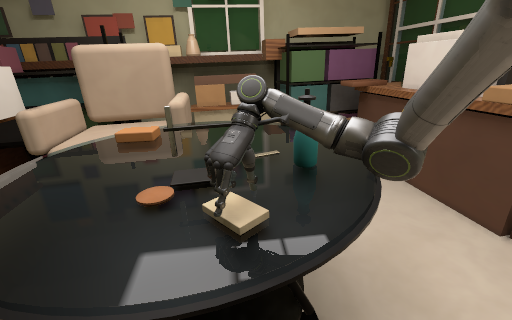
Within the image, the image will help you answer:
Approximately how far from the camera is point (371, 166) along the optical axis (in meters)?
0.50

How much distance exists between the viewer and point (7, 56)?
8.228ft

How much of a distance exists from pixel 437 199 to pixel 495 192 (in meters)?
0.45

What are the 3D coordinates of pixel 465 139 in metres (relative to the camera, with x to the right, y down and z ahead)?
(1.435, -0.140, 1.753)

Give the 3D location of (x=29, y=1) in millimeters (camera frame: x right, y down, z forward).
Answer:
(-2492, -1744, 2815)

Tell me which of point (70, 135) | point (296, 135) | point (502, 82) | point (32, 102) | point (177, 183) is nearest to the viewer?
point (177, 183)

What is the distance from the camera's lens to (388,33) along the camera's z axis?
11.694 ft

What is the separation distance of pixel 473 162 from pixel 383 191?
655mm

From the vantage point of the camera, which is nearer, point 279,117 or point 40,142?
point 279,117

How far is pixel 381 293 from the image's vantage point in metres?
1.25

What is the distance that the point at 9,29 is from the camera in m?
2.87

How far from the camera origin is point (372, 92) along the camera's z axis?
2623 millimetres

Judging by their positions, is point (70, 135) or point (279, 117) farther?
point (70, 135)

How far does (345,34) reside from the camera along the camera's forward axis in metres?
3.06

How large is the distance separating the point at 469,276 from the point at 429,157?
1009mm

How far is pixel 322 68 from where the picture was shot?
2.96m

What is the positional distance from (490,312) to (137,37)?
154.14 inches

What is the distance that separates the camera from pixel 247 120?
57.3cm

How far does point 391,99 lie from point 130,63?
237.2 centimetres

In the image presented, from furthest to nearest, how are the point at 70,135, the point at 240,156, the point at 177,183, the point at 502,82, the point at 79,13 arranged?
the point at 79,13 > the point at 70,135 > the point at 502,82 > the point at 177,183 > the point at 240,156

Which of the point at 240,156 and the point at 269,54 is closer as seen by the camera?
the point at 240,156

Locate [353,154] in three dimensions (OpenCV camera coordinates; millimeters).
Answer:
(201, -11, 527)

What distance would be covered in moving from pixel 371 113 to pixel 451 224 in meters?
1.38
